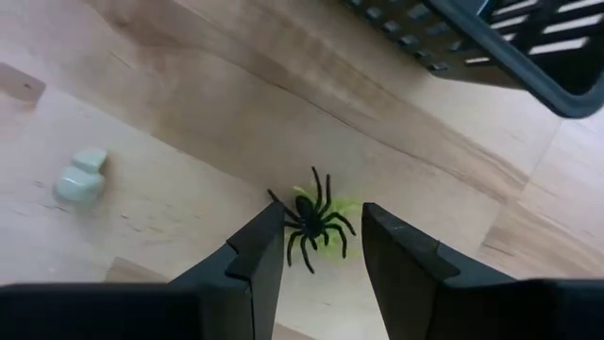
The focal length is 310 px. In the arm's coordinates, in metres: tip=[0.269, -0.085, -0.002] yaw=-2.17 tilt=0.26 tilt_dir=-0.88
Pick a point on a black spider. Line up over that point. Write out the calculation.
Black spider: pixel (313, 227)
Spot straight below the gripper: (326, 213)
Offset right in the picture ≈ -0.005 m
Offset up in the picture ≈ -0.005 m
Picture right, in the arm's axes = (cos(yaw), sin(yaw)) = (cos(-2.17), sin(-2.17)) = (-0.564, -0.826)
Picture up, in the arm's axes = (-sin(yaw), cos(yaw)) = (0.826, -0.564)
Move = offset right · picture right + offset up · picture up = -0.005 · (-0.564, -0.826) + (-0.005) · (0.826, -0.564) = (-0.001, 0.007) m
Target = tip + move = (0.269, -0.085) + (-0.001, 0.007) = (0.268, -0.078) m
Distance to move = √((-0.001)² + 0.007²) = 0.007 m
Lined up to begin with (within 0.02 m)? 0.007 < 0.02, so yes
